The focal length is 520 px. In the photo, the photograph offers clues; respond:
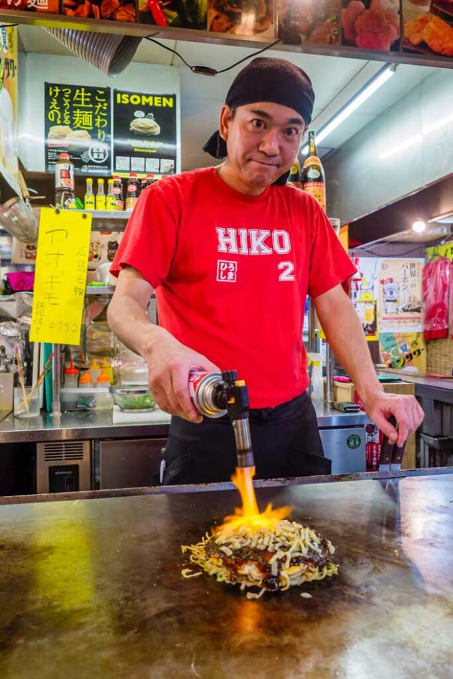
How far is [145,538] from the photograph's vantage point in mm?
1146

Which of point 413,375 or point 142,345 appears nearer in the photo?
point 142,345

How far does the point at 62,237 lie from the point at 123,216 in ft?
2.68

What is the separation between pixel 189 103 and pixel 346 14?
321 cm

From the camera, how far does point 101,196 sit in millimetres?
3631

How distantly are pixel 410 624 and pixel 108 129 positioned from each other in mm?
4020

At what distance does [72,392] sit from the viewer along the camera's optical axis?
3.11m

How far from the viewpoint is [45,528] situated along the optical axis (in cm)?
120

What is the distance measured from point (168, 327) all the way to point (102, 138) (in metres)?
2.89

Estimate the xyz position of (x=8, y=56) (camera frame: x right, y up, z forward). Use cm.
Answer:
(-124, 161, 293)

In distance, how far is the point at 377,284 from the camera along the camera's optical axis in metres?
8.12

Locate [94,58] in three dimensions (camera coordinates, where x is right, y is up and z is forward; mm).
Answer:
(-579, 1232, 2266)

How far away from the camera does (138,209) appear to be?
5.37 feet

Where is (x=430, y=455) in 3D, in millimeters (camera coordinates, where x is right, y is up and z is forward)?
(1907, -1086, 4820)

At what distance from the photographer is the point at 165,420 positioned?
2641mm

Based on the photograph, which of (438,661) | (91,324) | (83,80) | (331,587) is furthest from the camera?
(83,80)

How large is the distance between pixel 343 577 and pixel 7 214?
106 inches

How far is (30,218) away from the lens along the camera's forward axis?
10.2ft

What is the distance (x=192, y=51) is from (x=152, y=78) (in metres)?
0.39

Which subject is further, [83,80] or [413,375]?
[413,375]

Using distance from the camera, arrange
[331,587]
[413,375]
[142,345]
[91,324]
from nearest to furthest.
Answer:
[331,587] → [142,345] → [91,324] → [413,375]

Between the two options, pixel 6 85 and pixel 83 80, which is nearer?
pixel 6 85

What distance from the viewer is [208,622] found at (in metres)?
0.83
